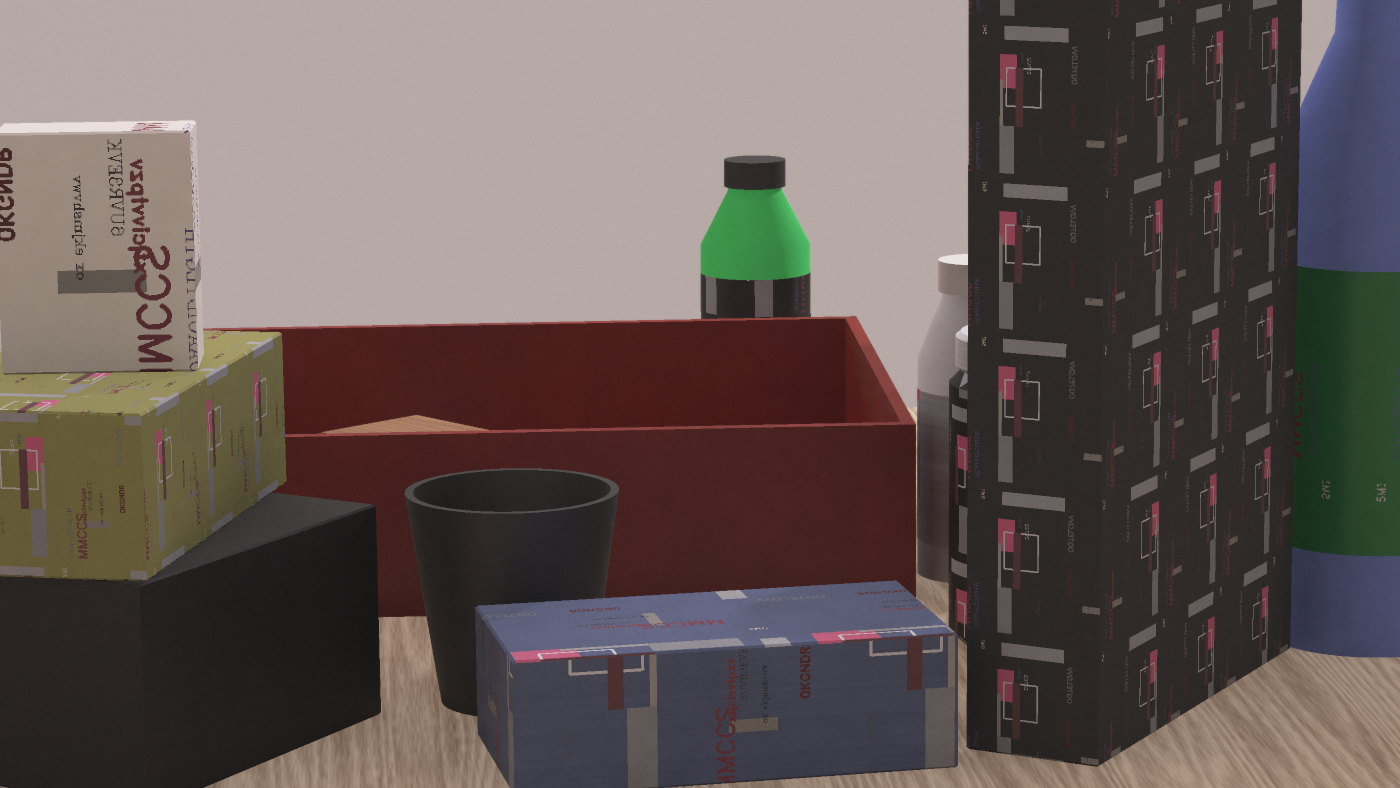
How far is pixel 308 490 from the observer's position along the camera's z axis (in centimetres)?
160.6

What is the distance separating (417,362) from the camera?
1857mm

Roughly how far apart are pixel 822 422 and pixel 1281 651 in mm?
379

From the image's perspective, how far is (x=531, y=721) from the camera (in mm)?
1360

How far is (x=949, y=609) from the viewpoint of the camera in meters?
1.564

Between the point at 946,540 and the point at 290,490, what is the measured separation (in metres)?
0.274

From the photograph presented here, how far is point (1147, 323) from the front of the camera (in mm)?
1399

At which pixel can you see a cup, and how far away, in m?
[503, 553], 1.443 m

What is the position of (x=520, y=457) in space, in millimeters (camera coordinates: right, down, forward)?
(-72, 26, 1608)

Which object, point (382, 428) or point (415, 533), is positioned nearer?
point (415, 533)

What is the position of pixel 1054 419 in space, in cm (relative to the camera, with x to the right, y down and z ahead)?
(12.2, 0.9, 138.0)

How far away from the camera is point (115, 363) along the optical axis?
1403 mm

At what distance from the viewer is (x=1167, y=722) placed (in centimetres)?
144.7

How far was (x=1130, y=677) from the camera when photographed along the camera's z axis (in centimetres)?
141.3

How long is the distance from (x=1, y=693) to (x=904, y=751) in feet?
1.024

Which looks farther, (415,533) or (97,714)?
(415,533)

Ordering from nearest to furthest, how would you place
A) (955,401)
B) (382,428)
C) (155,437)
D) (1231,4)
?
(155,437), (1231,4), (955,401), (382,428)

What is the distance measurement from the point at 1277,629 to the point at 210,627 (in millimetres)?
423
